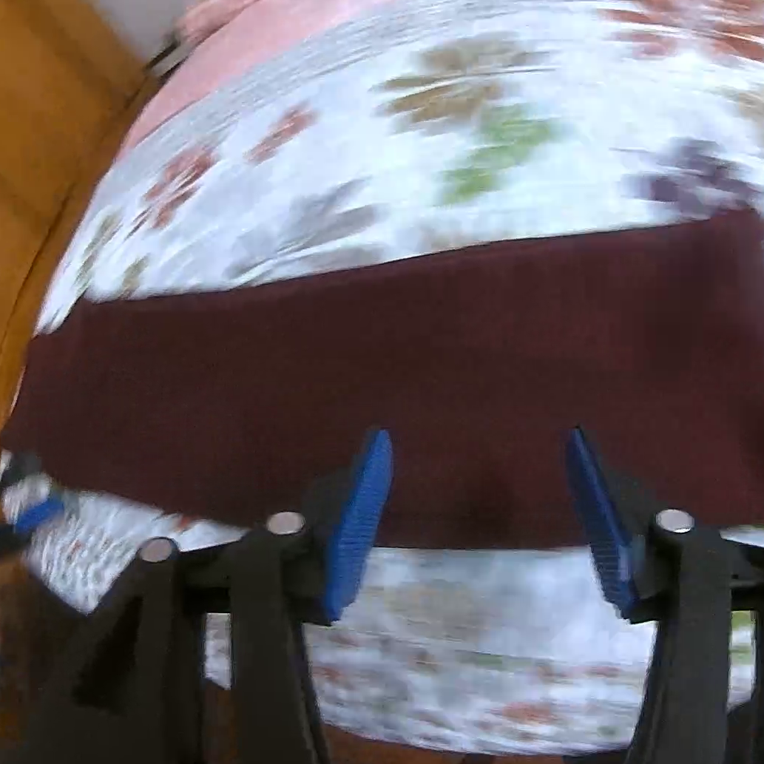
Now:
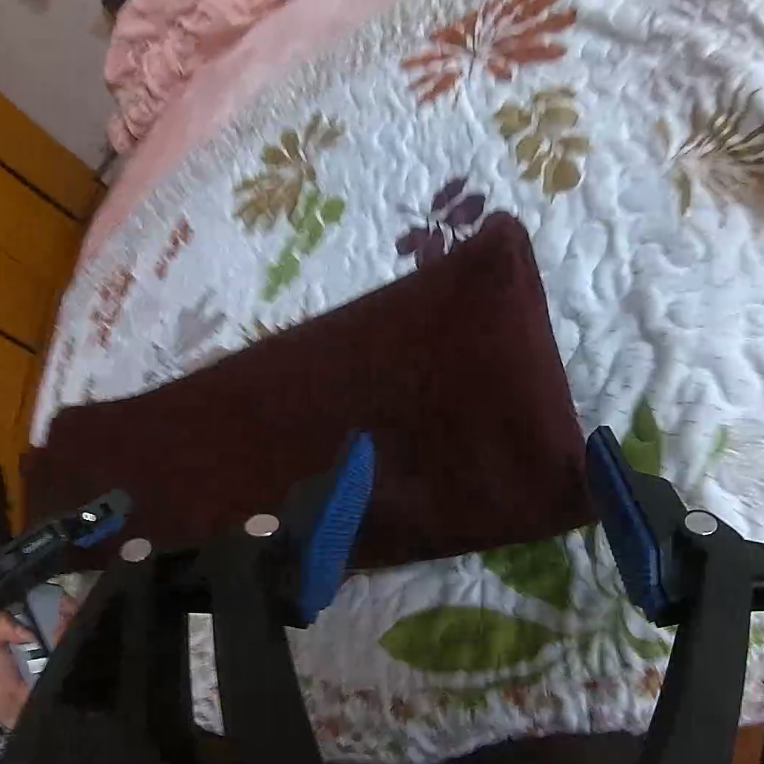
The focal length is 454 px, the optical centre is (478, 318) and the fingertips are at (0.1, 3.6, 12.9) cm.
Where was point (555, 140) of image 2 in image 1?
out of view
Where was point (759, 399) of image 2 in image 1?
out of view
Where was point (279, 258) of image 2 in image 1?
[456, 168]
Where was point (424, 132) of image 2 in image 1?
[641, 86]
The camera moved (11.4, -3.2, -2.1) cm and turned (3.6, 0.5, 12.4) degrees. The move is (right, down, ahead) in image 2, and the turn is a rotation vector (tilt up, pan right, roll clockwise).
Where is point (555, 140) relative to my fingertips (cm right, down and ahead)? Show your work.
In image 1: out of view, so can't triangulate
Estimated depth: about 23.4 cm
Right of the camera: about 4.2 cm
Down from the camera: about -9.8 cm
From the fingertips = (right, down, depth) - fingertips = (4.2, -9.8, 23.4) - (0.1, 3.6, 12.9) = (4.1, -13.4, 10.5) cm
Is that point where the fingertips would close? no
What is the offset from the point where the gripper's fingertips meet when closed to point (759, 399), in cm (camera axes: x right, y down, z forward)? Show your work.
In image 1: out of view, so can't triangulate
Estimated depth: about 13.6 cm
Right of the camera: about 9.9 cm
Down from the camera: about 2.9 cm
From the fingertips = (right, down, depth) - fingertips = (9.9, 2.9, 13.6) - (0.1, 3.6, 12.9) = (9.8, -0.7, 0.7) cm
Is that point where the fingertips would close? no
